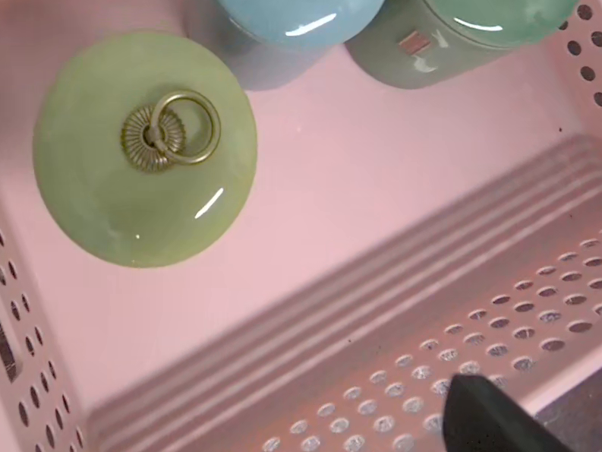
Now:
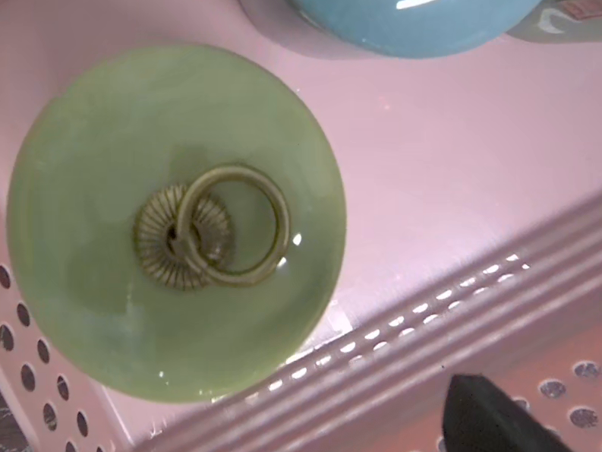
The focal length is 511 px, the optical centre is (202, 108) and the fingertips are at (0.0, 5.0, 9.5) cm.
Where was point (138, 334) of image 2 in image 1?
[120, 206]
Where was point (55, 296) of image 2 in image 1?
[65, 181]
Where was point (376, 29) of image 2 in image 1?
[273, 25]
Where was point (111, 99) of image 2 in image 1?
[110, 56]
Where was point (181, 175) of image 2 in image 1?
[152, 97]
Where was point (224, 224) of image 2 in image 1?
[179, 129]
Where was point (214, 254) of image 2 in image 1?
[174, 147]
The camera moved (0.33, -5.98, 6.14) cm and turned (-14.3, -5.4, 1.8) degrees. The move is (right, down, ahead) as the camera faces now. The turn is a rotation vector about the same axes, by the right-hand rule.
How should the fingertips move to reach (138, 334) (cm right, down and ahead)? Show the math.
In image 1: (120, 206)
Lens distortion: small
Corrected for the turn = (120, 206) rotated by (14.3, 5.4, -1.8) degrees = (171, 79)
Disparity in y = 79 - 334 = -255 px
Pixels from centre = 79 - 108 = -29 px
Depth = (focal length × move down - pixels from centre × move ahead) / disparity = (511 × (-5.98) - (-29) × 6.14) / (-255) = (-3055.78 - (-178.06)) / (-255) = -2877.72 / (-255) = 11.3 cm
Right of the camera ≈ -1.4 cm
Down from the camera ≈ 4.7 cm
From the fingertips = (right, down, depth) - fingertips = (-1.4, 4.7, 11.3) - (0.0, 5.0, 9.5) = (-1.4, -0.3, 1.8) cm
If I closed now, would that point be between the fingertips? no
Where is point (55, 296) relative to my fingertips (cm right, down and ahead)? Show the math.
In image 1: (65, 181)
Lens distortion: small
Corrected for the turn = (65, 181) rotated by (14.3, 5.4, -1.8) degrees = (117, 56)
Disparity in y = 56 - 296 = -240 px
Pixels from centre = 56 - 108 = -52 px
Depth = (focal length × move down - pixels from centre × move ahead) / disparity = (511 × (-5.98) - (-52) × 6.14) / (-240) = (-3055.78 - (-319.28)) / (-240) = -2736.5 / (-240) = 11.4 cm
Right of the camera ≈ -3.3 cm
Down from the camera ≈ 3.9 cm
From the fingertips = (right, down, depth) - fingertips = (-3.3, 3.9, 11.4) - (0.0, 5.0, 9.5) = (-3.3, -1.1, 1.9) cm
If I closed now, would that point be between the fingertips? no
